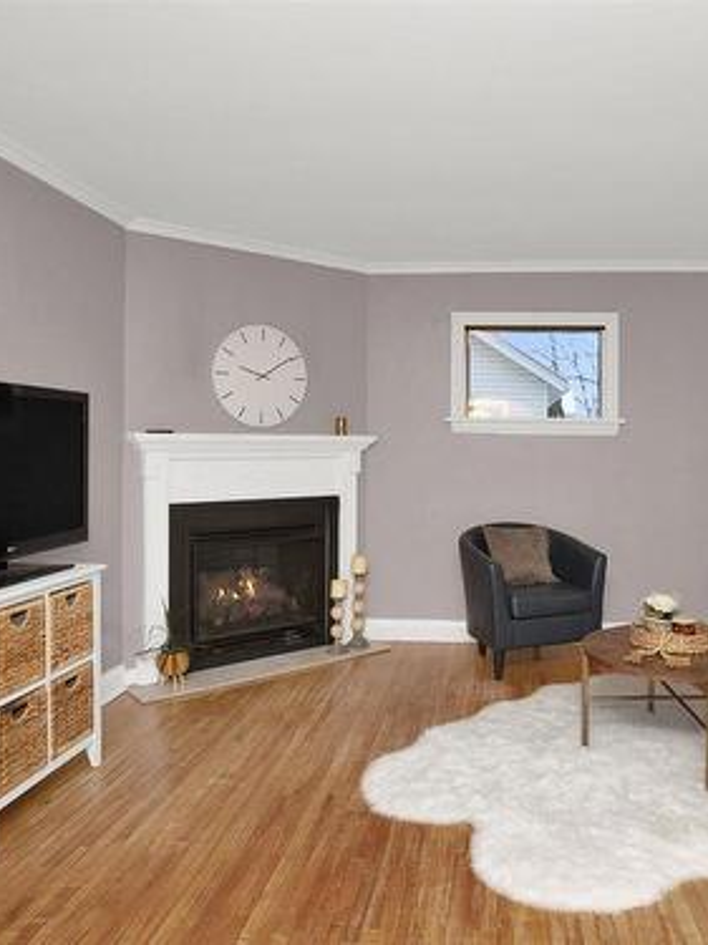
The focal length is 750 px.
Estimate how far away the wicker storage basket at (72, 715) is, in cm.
302.6
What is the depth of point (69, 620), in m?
3.013
